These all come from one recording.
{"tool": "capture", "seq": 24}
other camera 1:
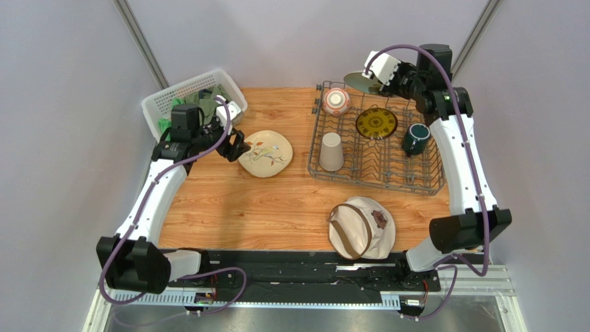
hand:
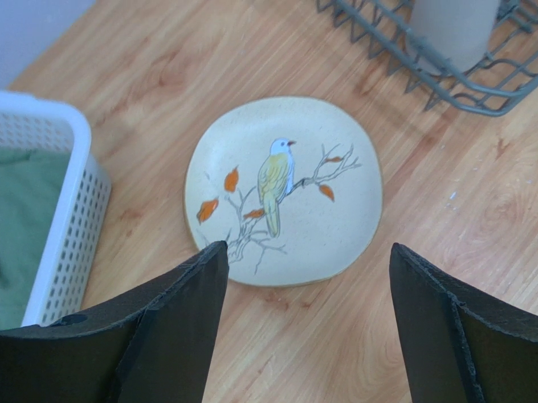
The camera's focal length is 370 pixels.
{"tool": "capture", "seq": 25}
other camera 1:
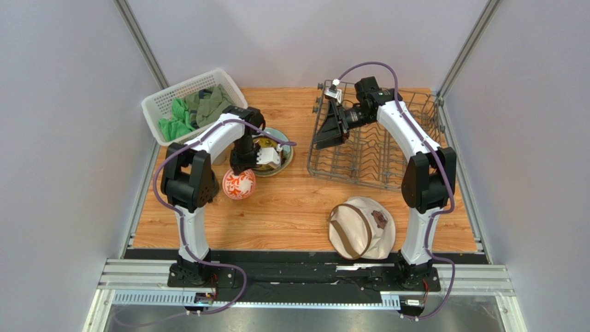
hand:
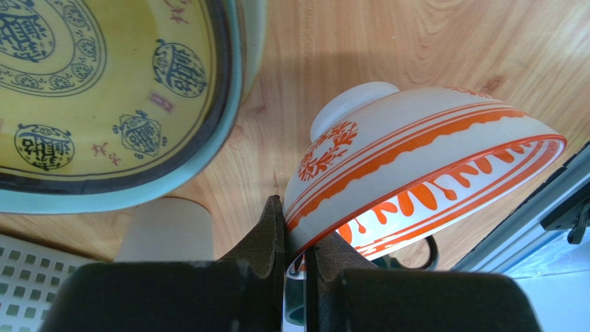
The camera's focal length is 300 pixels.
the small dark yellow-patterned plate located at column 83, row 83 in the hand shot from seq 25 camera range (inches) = 5
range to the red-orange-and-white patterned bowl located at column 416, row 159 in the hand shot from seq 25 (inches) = 3
